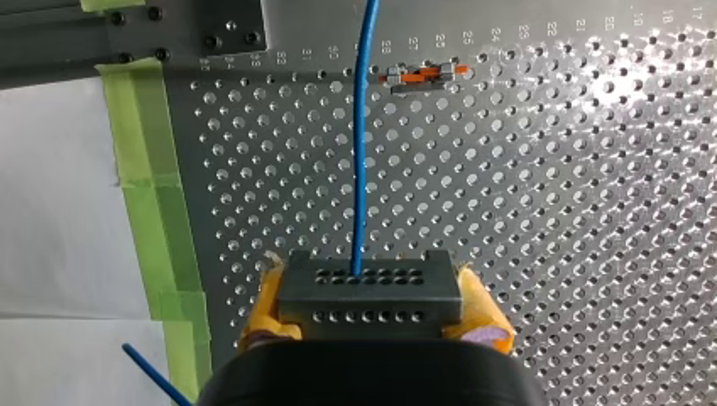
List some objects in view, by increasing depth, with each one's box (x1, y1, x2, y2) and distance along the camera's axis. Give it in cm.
- green tape: [98, 59, 211, 399], 40.2 cm
- black metal bracket: [0, 0, 267, 88], 40.3 cm
- white paper sheet: [0, 78, 149, 320], 44.0 cm
- white paper sheet: [0, 320, 171, 406], 47.6 cm

